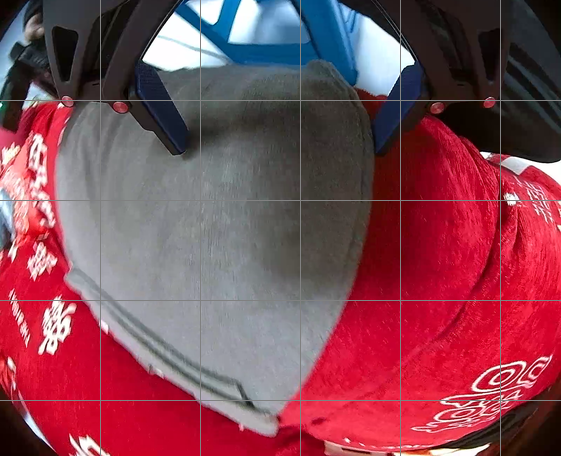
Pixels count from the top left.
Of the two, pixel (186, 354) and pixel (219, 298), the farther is pixel (186, 354).
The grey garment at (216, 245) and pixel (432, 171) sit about 13.2 centimetres from each other.
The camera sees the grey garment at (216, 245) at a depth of 12.0 centimetres.
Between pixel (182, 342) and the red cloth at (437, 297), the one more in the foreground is the red cloth at (437, 297).
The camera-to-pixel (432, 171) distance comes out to 9.8 centimetres.
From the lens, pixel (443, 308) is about 9.9 centimetres away.
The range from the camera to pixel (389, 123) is 8.3 centimetres.
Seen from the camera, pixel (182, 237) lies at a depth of 12.7 centimetres.
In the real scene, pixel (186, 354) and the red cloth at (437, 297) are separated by 21.8 centimetres, point to point.
